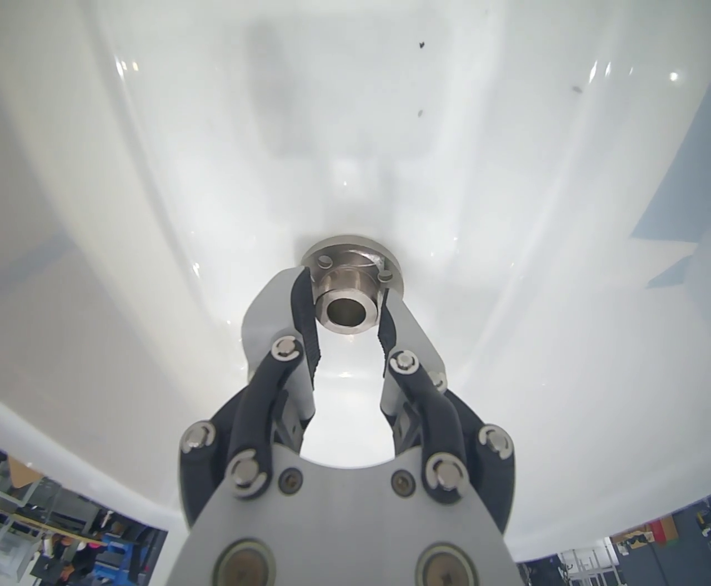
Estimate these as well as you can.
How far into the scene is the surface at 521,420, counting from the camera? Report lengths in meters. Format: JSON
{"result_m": 0.230}
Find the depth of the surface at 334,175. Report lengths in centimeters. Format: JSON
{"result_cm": 10.9}
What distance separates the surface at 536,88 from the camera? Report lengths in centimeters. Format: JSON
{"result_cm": 8.5}
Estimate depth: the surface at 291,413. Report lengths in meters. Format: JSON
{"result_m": 0.086}
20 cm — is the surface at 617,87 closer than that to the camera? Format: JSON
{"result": true}
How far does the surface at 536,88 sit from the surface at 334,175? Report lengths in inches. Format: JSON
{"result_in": 3.0}
